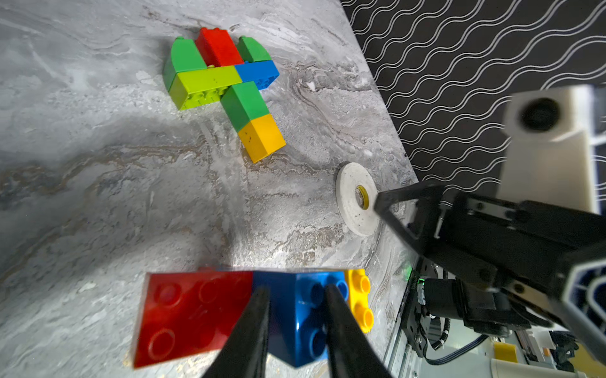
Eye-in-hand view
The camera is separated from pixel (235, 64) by 22.3 cm.
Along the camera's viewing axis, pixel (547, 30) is 40.8 cm out.
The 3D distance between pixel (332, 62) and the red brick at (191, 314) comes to 46.4 cm.
